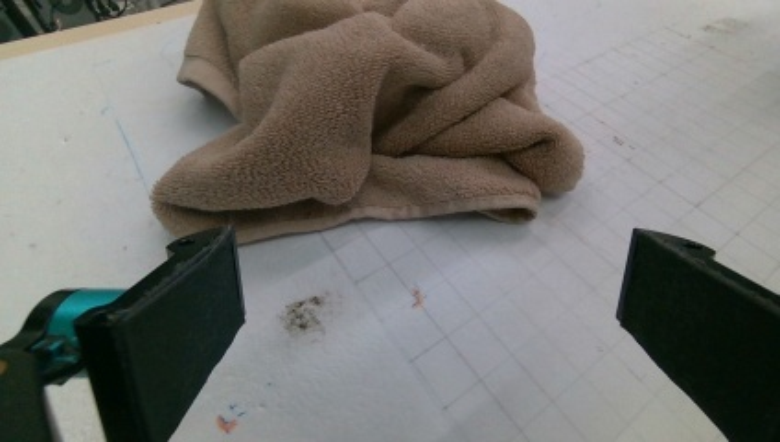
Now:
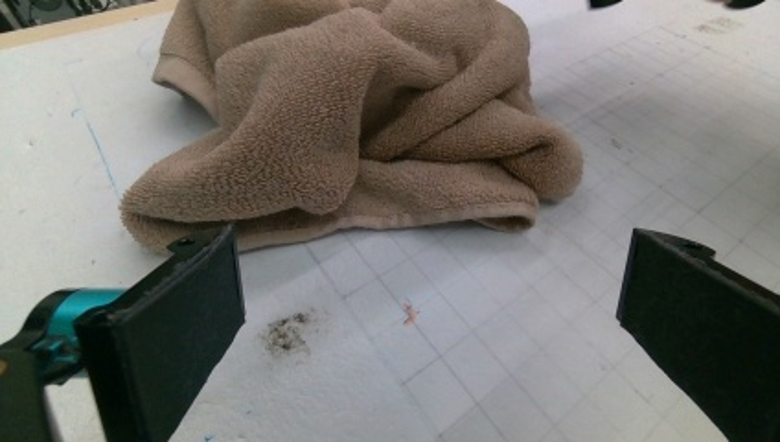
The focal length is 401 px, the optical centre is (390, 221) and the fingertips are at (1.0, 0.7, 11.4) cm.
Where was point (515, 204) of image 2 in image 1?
[518, 197]
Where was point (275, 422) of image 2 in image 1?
[293, 394]
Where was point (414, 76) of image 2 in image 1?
[424, 76]
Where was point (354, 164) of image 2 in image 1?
[366, 158]
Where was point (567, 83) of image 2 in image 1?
[572, 83]
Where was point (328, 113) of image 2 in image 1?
[343, 109]
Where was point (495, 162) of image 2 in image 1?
[500, 157]
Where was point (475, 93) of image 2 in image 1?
[481, 91]
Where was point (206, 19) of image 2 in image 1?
[228, 22]
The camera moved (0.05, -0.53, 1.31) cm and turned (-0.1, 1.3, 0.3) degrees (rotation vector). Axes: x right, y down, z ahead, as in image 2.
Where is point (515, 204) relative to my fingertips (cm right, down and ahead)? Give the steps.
In image 1: (518, 197)
Lens distortion: small
With the camera's turn undone = (518, 197) rotated by (0.1, -1.3, -0.3) degrees = (508, 196)
Disparity in y = 196 - 204 = -8 px, too small to triangulate
Depth by eye ≈ 20.6 cm
Right of the camera = (x - centre x) · depth / focal length = (515 - 390) · 20.6 / 401 = 6.4 cm
Down from the camera = (y - centre y) · depth / focal length = (204 - 221) · 20.6 / 401 = -0.9 cm
Offset = (right, down, depth) - fingertips = (6.4, -0.9, 20.6) - (1.0, 0.7, 11.4) = (5.4, -1.6, 9.2) cm
If I closed now, would that point be between the fingertips? no
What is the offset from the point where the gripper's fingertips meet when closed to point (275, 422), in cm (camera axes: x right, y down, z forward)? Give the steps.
In image 1: (293, 394)
Lens distortion: small
With the camera's turn undone = (293, 394) rotated by (0.1, -1.3, -0.3) degrees = (284, 395)
Disparity in y = 395 - 422 = -27 px
Pixels from centre = 395 - 221 = 174 px
Depth = (focal length · move down - pixels from centre · move ahead) / disparity = (401 · (-0.53) - 174 · 1.31) / (-27) = (-212.53 - 227.94) / (-27) = -440.47 / (-27) = 16.3 cm
Right of the camera = (x - centre x) · depth / focal length = (275 - 390) · 16.3 / 401 = -4.7 cm
Down from the camera = (y - centre y) · depth / focal length = (422 - 221) · 16.3 / 401 = 8.2 cm
Offset = (right, down, depth) - fingertips = (-4.7, 8.2, 16.3) - (1.0, 0.7, 11.4) = (-5.7, 7.5, 4.9) cm
If I closed now, would that point be between the fingertips? no
